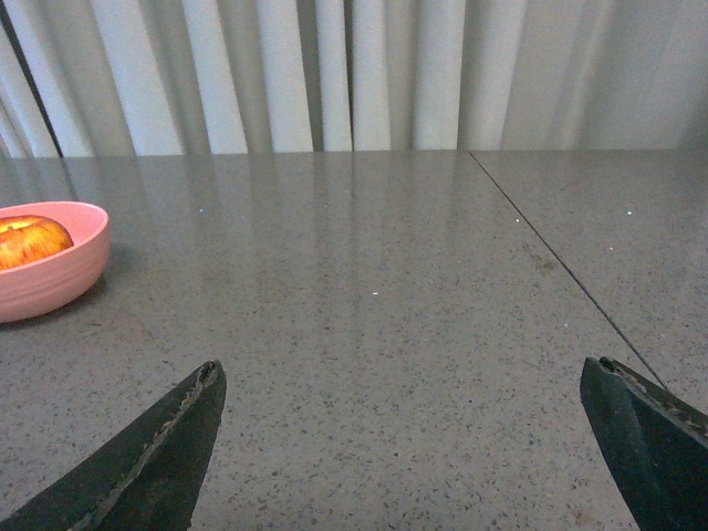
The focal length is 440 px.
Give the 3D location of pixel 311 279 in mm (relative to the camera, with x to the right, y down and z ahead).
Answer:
(-37, 7, 376)

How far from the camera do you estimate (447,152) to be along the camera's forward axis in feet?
2.315

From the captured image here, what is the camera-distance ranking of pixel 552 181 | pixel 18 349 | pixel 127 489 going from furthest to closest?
pixel 552 181 > pixel 18 349 > pixel 127 489

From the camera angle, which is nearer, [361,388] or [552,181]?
[361,388]

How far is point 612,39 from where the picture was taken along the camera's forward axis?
0.664 metres

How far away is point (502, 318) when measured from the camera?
32.5 centimetres

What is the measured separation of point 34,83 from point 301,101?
1.349 feet

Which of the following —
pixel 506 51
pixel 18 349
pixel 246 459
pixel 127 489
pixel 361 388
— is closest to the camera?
pixel 127 489

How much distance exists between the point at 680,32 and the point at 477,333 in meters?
0.660

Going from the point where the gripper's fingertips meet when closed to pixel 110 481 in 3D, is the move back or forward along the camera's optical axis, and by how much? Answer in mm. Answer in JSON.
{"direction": "back", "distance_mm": 37}

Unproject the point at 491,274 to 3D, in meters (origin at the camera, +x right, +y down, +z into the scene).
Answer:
(0.118, 0.003, 0.378)

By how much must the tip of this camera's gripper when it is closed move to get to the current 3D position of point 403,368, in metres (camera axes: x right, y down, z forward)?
(0.023, 0.040, 0.179)

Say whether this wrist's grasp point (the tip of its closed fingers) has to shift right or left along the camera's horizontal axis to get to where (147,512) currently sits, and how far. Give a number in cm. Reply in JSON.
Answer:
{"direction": "left", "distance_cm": 4.1}

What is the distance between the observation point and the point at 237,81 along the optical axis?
0.689m

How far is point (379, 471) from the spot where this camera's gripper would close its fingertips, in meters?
0.139

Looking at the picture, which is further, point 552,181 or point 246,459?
point 552,181

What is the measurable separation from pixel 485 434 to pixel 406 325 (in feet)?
0.334

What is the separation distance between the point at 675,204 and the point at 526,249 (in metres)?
0.241

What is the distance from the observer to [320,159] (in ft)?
2.200

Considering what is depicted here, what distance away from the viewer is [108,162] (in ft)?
2.241

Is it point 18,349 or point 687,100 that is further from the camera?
point 687,100

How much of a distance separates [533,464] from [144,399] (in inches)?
8.60

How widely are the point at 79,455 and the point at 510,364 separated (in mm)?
251

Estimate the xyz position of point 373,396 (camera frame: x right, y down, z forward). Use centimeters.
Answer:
(1.1, 7.4, 25.9)

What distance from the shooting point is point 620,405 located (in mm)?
87

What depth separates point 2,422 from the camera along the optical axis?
0.804 feet

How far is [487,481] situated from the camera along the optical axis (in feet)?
0.692
